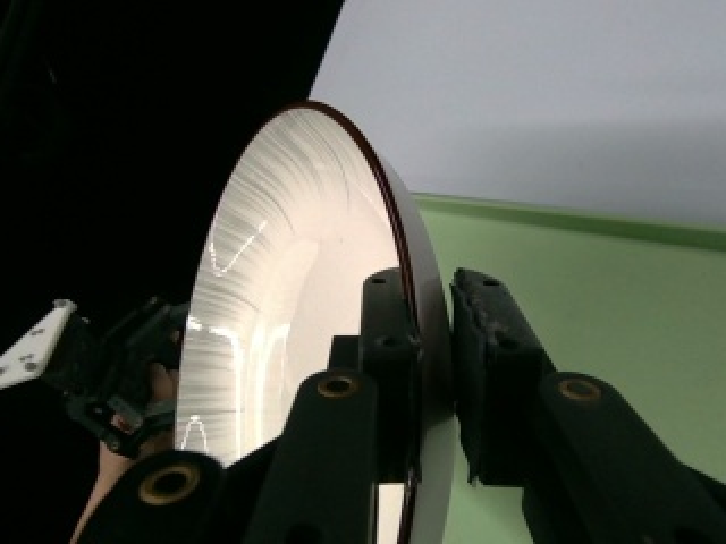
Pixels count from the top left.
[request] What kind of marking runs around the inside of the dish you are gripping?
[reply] Thin grey streaks
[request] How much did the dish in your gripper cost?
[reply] Can't tell from the photo.
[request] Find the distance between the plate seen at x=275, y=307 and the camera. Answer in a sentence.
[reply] It's roughly 0.192 m from the lens.
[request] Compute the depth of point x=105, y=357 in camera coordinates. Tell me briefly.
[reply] 0.394 m, roughly.
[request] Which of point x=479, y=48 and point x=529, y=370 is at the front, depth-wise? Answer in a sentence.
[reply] Point x=529, y=370 is the nearer one.
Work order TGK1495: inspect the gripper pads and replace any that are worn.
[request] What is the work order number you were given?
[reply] The work order number is TGK1495.
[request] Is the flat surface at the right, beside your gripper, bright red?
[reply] No, it's light green.
